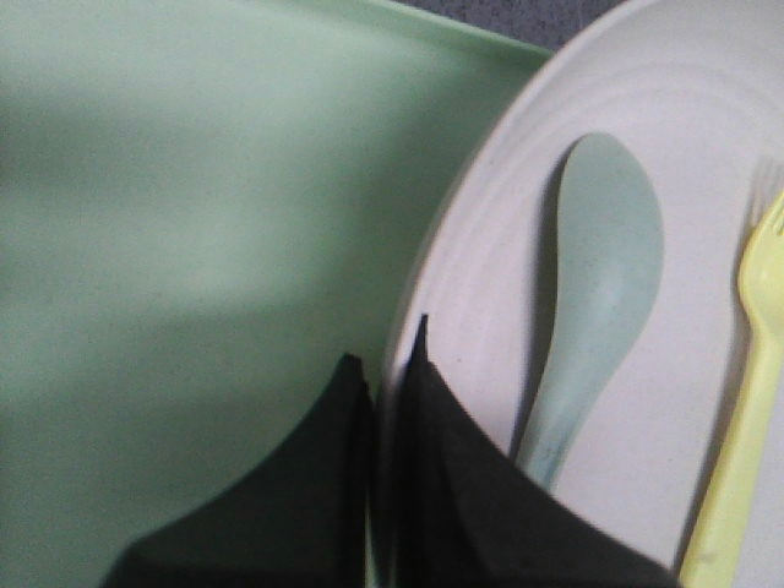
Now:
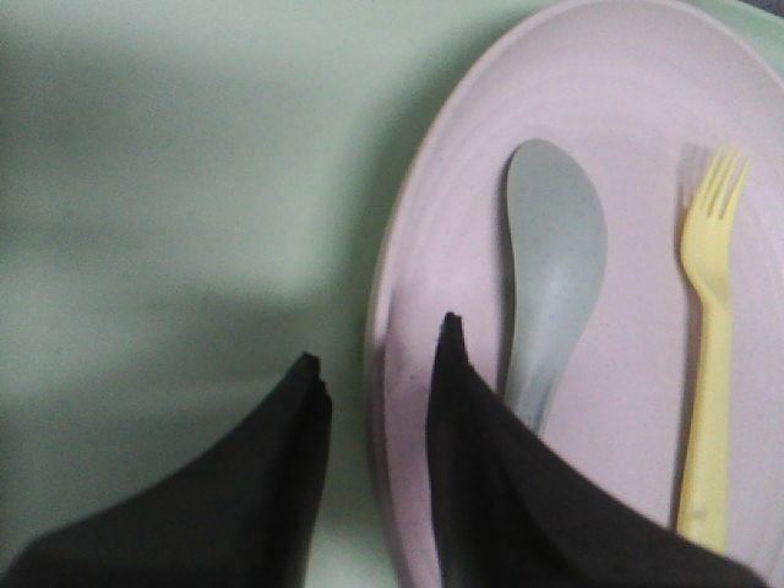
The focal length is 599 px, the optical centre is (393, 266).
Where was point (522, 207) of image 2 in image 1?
moved
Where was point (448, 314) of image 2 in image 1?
moved
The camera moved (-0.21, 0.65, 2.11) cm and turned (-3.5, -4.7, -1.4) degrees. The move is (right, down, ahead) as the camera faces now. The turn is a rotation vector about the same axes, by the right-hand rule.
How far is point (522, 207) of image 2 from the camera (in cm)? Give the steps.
In image 1: it moved, so can't triangulate
Estimated depth ≈ 16.6 cm
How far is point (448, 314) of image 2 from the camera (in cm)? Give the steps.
In image 1: it moved, so can't triangulate
Estimated depth ≈ 13.3 cm
